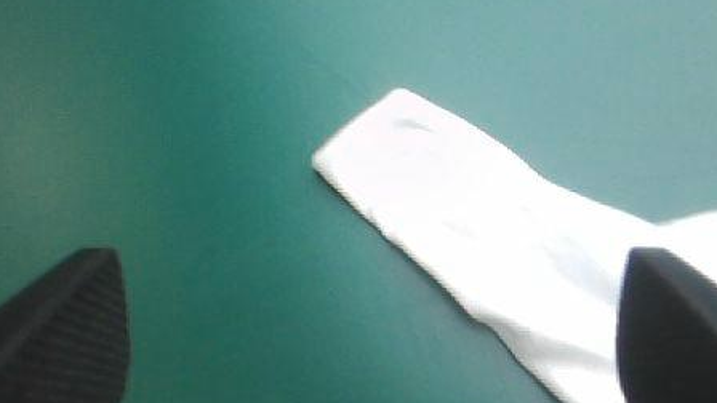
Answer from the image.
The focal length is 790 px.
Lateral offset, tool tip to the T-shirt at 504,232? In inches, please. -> right: 2.4
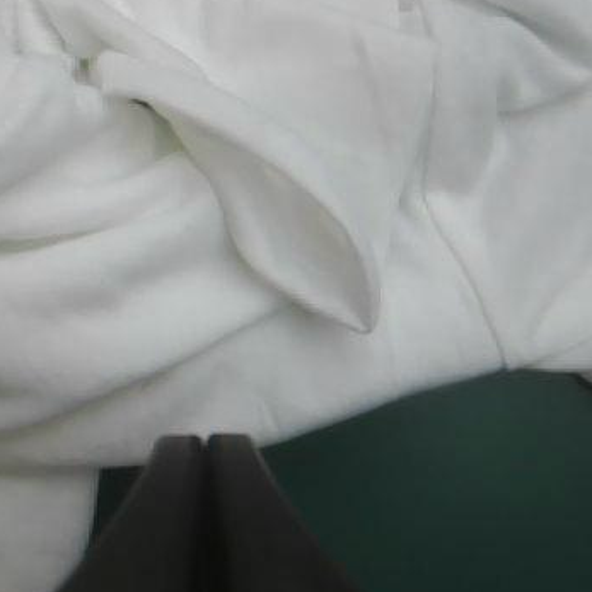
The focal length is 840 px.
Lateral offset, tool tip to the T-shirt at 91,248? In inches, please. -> left: 0.9
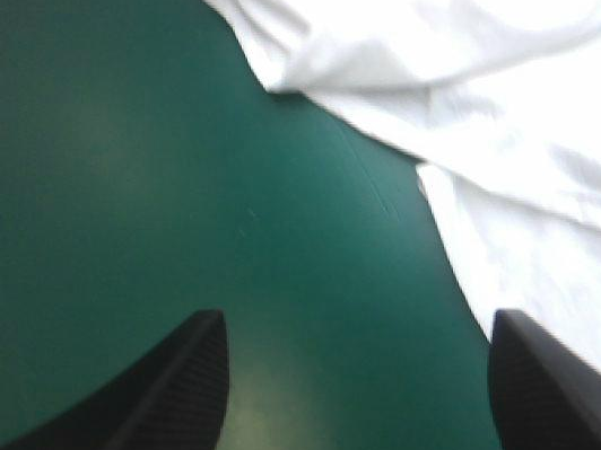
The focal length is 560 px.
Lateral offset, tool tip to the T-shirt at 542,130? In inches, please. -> right: 4.1
